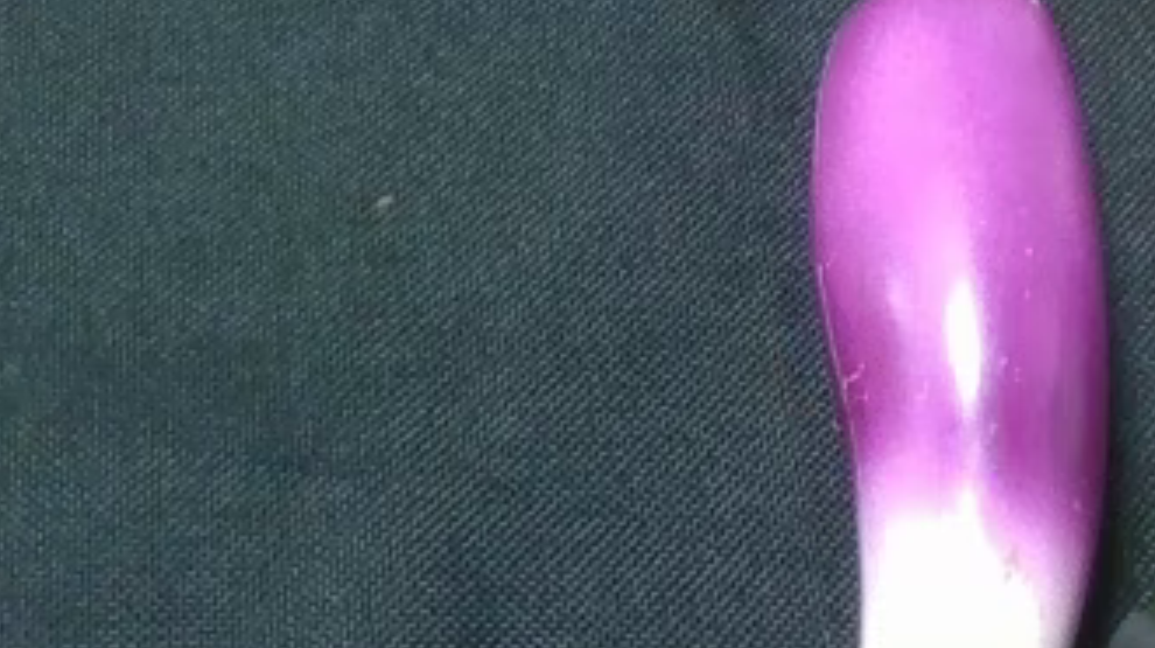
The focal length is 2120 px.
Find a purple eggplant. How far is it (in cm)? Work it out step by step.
Position in the image: (960, 222)
Endpoints: (856, 493), (1101, 495)
Size in pixels = √((1101 - 856)² + (495 - 493)²) = 245 px
Physical size ≈ 4.0 cm
Depth = focal length × physical size / size in pixels = 2120 × 4.0 / 245 = 34.6 cm
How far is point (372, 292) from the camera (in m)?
0.411
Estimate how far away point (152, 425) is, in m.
0.397
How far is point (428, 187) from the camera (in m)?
0.423
